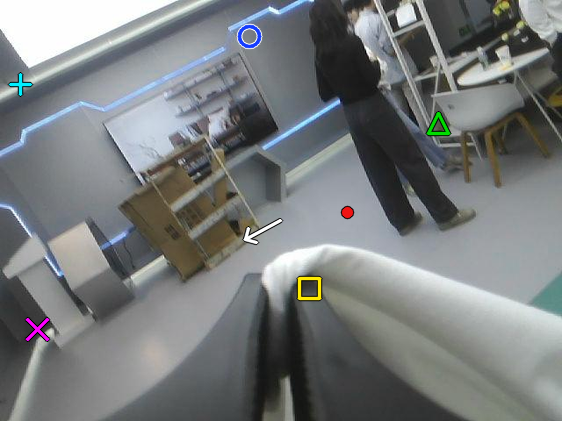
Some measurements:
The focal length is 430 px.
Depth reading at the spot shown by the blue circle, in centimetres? About 518 cm.
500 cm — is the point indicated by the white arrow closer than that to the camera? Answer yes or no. Yes.
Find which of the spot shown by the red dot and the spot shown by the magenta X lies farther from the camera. The spot shown by the magenta X.
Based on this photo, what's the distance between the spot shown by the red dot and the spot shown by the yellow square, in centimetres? About 351 cm.
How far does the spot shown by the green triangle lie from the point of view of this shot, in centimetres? About 378 cm.
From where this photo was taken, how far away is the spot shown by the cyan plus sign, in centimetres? About 433 cm.
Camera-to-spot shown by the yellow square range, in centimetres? About 10 cm.
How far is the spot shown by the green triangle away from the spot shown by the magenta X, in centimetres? About 457 cm.
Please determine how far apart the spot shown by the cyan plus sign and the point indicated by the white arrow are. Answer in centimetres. About 272 cm.
